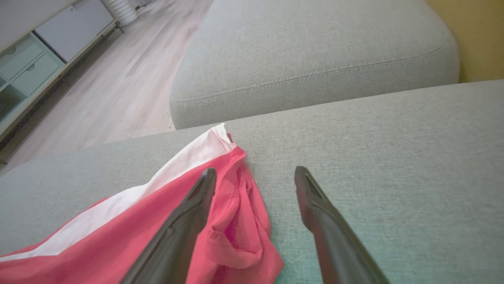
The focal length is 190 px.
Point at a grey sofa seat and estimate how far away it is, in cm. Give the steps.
Location: (284, 54)
Opposite edges: (180, 67), (443, 23)
Span in pixels = √((443 − 180)² + (67 − 23)²) = 267 px
Actual span ≈ 50.0 cm
Distance = focal length × actual span ÷ span in pixels = 190 × 50.0 ÷ 267 = 35.6 cm
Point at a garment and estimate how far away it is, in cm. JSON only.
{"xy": [88, 253], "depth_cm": 16.3}
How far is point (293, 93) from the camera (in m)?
0.33
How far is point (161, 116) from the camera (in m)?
1.01
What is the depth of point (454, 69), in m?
0.29
